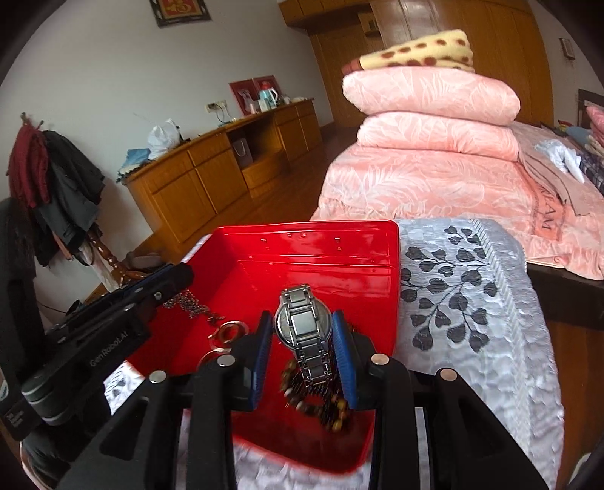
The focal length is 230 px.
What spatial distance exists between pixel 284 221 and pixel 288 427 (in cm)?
137.3

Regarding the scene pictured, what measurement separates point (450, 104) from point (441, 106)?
3.6 cm

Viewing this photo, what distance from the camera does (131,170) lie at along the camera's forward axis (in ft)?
3.763

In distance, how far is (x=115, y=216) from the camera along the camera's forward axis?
1.346 m

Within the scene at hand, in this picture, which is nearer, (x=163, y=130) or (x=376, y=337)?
(x=376, y=337)

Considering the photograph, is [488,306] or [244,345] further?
[488,306]

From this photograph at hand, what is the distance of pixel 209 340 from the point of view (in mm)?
246

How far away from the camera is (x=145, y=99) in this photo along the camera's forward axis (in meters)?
1.260

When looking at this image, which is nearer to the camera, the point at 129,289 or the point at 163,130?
the point at 129,289

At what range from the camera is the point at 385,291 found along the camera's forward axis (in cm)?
24.4

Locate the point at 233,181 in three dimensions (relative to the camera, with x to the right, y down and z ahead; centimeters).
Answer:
(-54.9, -60.6, 174.3)

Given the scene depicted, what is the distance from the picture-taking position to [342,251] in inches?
10.84

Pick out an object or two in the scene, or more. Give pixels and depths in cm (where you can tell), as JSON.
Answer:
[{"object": "dark beaded bracelet", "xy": [325, 405]}, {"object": "copper-toned ring", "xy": [231, 331]}, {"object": "bin", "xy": [340, 241], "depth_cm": 26.7}, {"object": "silver patterned bedspread", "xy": [472, 339], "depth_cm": 16.5}, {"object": "silver metal watch", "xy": [304, 324], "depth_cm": 10.9}]

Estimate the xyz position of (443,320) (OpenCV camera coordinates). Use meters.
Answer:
(0.139, 0.063, 0.193)

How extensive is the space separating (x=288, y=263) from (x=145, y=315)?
0.227m

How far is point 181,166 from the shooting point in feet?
4.422

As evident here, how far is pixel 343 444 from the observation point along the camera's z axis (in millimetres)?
135

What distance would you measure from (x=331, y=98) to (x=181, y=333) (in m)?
4.204
